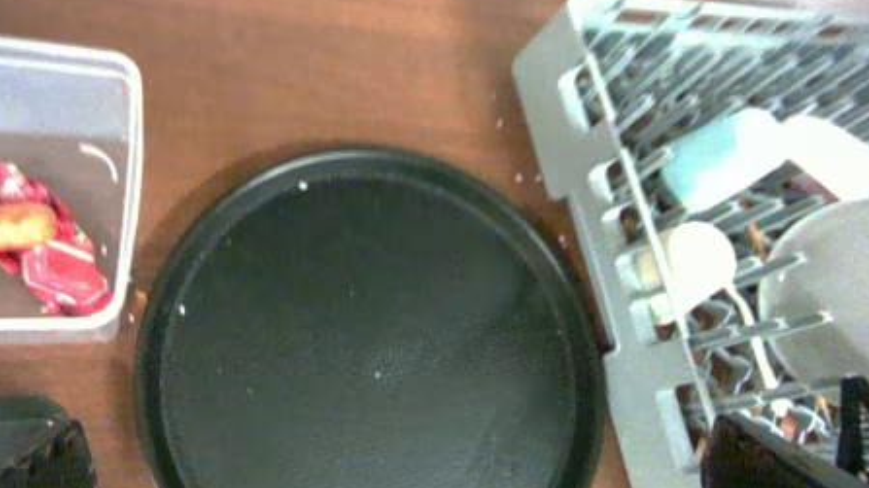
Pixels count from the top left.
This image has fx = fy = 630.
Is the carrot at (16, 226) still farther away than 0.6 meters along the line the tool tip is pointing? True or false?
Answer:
False.
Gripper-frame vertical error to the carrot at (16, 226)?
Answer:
Down by 0.110 meters.
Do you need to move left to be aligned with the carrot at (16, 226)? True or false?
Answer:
True.
